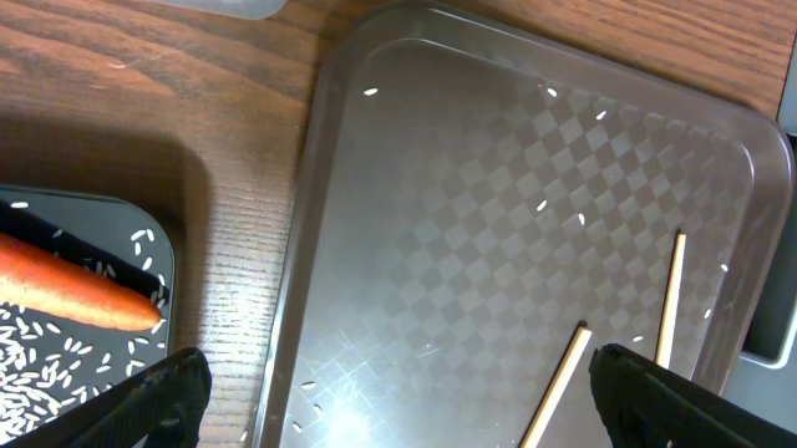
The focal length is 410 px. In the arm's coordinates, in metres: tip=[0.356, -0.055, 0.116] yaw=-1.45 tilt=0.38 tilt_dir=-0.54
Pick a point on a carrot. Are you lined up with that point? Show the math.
Carrot: at (45, 284)
Spot straight below the gripper: (344, 253)
Offset right in the picture ≈ -0.126 m
Offset up in the picture ≈ -0.004 m
Picture right, in the arm's axes = (cos(yaw), sin(yaw)) = (cos(-1.45), sin(-1.45)) = (0.121, -0.993)
Picture up, in the arm's axes = (-sin(yaw), cos(yaw)) = (0.993, 0.121)
Move = offset right × picture right + offset up × picture up = -0.126 × (0.121, -0.993) + (-0.004) × (0.993, 0.121) = (-0.019, 0.125) m
New position = tip + move = (0.356, -0.055) + (-0.019, 0.125) = (0.337, 0.070) m
Length of the move = √((-0.019)² + 0.125²) = 0.126 m
Lined up (within 0.02 m)? 0.126 ≥ 0.02, so no
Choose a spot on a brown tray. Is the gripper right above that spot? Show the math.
Brown tray: at (513, 163)
Spot straight below the gripper: (344, 253)
Offset right in the picture ≈ 0.093 m
Offset up in the picture ≈ 0.047 m
Picture right, in the arm's axes = (cos(yaw), sin(yaw)) = (cos(-1.45), sin(-1.45)) = (0.121, -0.993)
Picture up, in the arm's axes = (-sin(yaw), cos(yaw)) = (0.993, 0.121)
Move = offset right × picture right + offset up × picture up = 0.093 × (0.121, -0.993) + 0.047 × (0.993, 0.121) = (0.058, -0.087) m
New position = tip + move = (0.356, -0.055) + (0.058, -0.087) = (0.414, -0.142) m
Length of the move = √(0.058² + (-0.087)²) = 0.105 m
Lined up (within 0.02 m)? 0.105 ≥ 0.02, so no
